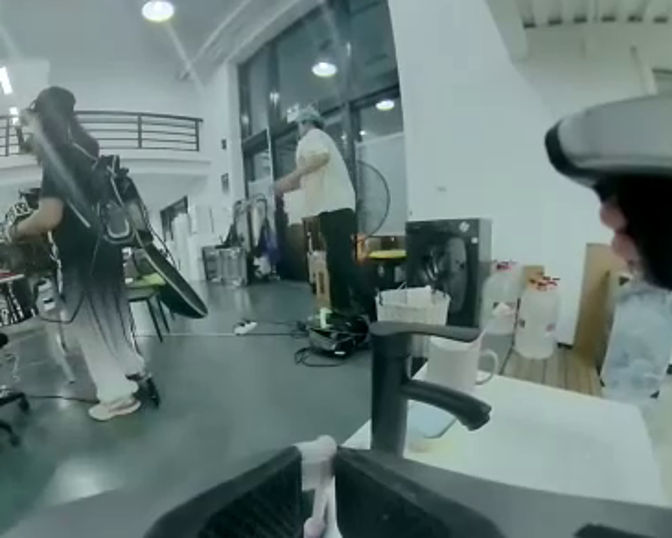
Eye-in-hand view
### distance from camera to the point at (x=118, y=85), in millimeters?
Estimated at 4174 millimeters.

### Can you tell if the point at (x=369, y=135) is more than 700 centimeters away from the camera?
no

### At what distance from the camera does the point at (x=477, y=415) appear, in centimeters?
The depth is 20.5 centimeters.

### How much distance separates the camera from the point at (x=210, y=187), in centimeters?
I'd estimate 551.1 centimeters.

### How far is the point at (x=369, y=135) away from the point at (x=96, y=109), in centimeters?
roughly 501.8 centimeters

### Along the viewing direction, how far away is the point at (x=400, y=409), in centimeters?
Estimated at 25.9 centimeters.

